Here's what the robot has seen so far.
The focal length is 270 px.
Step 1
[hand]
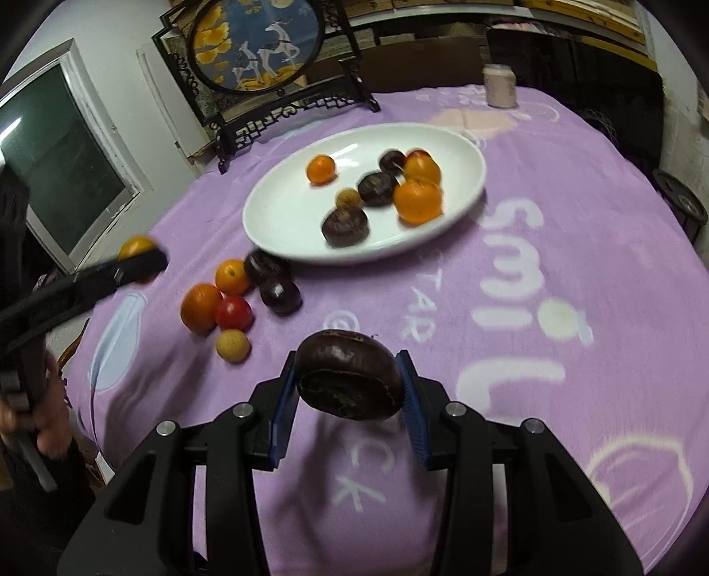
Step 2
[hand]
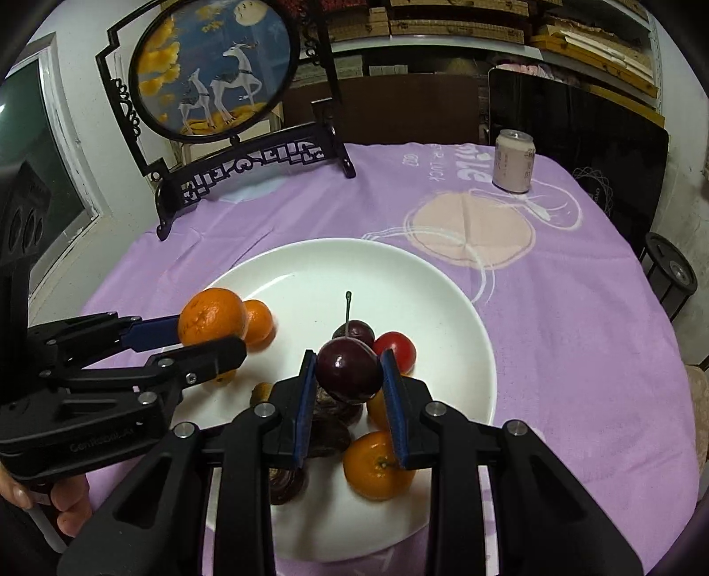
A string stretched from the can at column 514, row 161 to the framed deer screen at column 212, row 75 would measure 496 mm.
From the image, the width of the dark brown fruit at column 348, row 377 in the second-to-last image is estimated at 38 mm.
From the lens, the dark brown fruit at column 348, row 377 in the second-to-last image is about 88 mm away.
